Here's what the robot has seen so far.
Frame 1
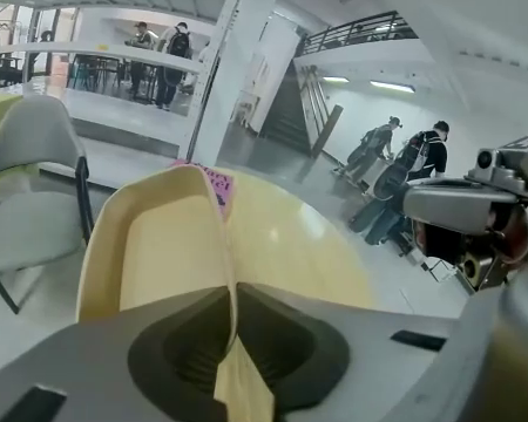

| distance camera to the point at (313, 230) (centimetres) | 48.4 |
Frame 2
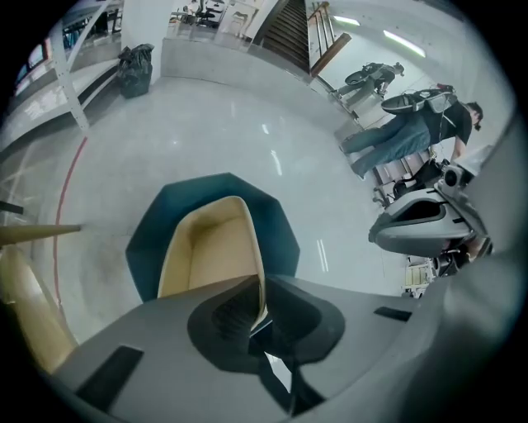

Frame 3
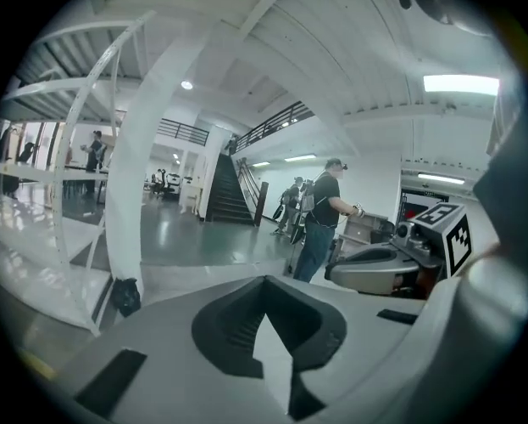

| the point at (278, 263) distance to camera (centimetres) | 178.2 |
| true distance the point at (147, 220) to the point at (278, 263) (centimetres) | 242.3 |
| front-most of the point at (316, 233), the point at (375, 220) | point at (316, 233) |
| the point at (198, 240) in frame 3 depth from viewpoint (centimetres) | 182.9 |
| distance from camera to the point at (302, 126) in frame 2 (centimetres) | 101.1 |
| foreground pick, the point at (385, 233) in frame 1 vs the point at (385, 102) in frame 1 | point at (385, 233) in frame 1 |
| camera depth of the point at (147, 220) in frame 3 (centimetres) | 186.5 |
